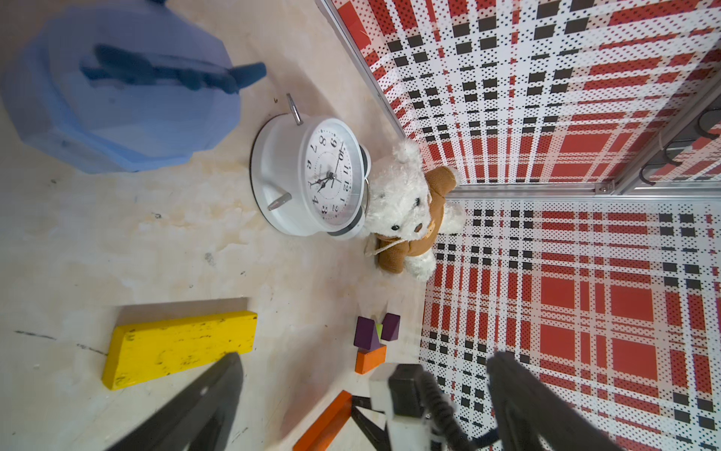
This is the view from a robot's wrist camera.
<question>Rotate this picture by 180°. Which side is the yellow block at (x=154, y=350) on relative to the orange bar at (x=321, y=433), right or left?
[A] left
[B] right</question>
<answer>B</answer>
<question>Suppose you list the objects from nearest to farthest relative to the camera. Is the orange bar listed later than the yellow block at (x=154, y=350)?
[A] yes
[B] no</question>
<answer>A</answer>
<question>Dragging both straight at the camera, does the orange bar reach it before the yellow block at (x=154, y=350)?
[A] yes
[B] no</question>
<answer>B</answer>
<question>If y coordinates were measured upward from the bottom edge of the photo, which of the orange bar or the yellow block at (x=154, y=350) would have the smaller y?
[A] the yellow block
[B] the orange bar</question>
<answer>B</answer>
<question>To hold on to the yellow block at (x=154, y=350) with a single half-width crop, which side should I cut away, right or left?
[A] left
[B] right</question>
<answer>B</answer>
